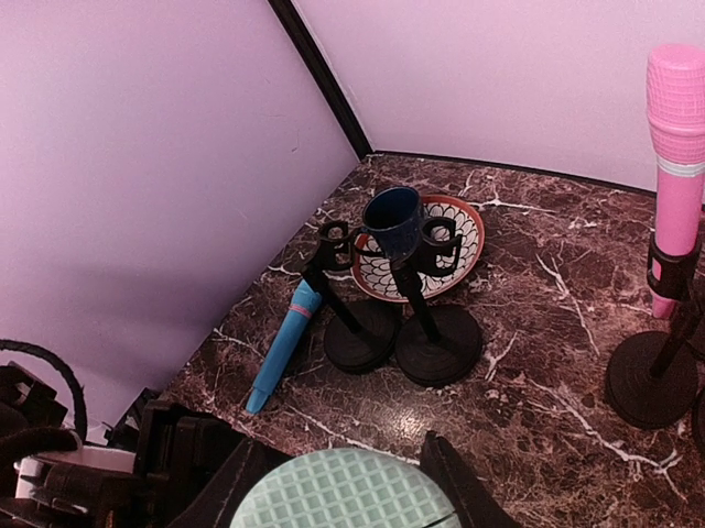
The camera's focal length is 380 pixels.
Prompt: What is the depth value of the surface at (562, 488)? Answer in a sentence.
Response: The surface at (562, 488) is at a depth of 0.282 metres.

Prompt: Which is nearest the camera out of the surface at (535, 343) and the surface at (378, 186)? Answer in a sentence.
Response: For the surface at (535, 343) versus the surface at (378, 186), closer to the camera is the surface at (535, 343).

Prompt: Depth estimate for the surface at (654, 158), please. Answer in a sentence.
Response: The camera is separated from the surface at (654, 158) by 0.410 metres.

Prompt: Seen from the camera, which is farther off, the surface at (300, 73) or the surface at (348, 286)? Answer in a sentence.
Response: Of the surface at (300, 73) and the surface at (348, 286), the more distant from the viewpoint is the surface at (300, 73).

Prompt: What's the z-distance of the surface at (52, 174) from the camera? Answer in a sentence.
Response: From the lens, the surface at (52, 174) is about 0.458 metres away.

